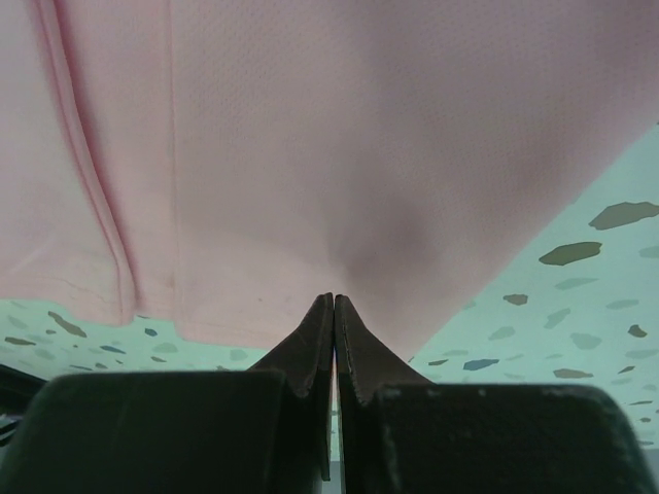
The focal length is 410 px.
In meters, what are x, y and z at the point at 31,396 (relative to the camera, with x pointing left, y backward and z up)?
(0.254, -0.332, -0.119)

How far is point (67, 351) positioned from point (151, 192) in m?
0.199

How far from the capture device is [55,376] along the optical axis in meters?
0.319

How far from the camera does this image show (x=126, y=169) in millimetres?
136

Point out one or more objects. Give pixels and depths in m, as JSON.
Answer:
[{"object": "cloth", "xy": [360, 124], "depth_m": 0.112}]

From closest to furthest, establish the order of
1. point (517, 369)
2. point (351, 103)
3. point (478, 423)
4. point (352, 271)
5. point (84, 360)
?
point (478, 423), point (351, 103), point (352, 271), point (517, 369), point (84, 360)

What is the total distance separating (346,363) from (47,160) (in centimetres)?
12.2

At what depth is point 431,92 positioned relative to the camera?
0.339 feet

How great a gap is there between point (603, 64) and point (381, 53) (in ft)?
0.171

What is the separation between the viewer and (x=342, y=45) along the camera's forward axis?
97mm

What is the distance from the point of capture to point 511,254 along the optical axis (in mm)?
148

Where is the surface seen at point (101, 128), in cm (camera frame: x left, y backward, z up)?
(7.3, -12.4, 3.9)

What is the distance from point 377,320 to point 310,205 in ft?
0.229

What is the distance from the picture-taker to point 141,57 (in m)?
0.105

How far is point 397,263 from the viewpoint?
15.6cm

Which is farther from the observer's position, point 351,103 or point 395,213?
point 395,213

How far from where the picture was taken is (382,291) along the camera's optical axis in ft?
0.553

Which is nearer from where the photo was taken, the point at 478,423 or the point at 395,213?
the point at 478,423
